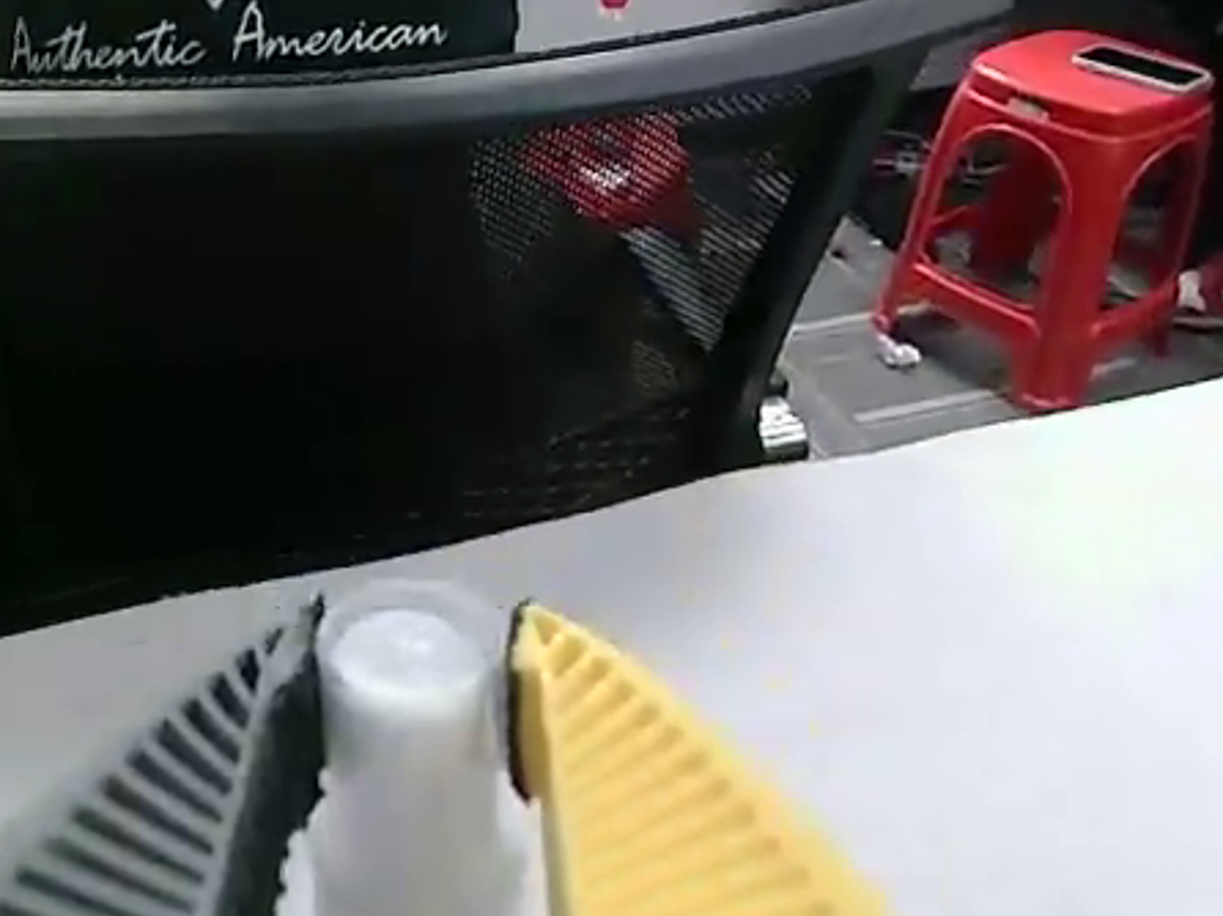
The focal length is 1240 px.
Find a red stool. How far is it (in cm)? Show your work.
Location: (1084, 127)
Opposite edges: (925, 173), (1180, 260)
Size in pixels = √((1180 - 925)² + (260 - 173)²) = 269 px
True size ≈ 29.9 cm
Depth = focal length × true size / size in pixels = 1240 × 29.9 / 269 = 137.8 cm
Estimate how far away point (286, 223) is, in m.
0.44
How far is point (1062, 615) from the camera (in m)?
0.42
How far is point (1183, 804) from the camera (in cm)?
36.4
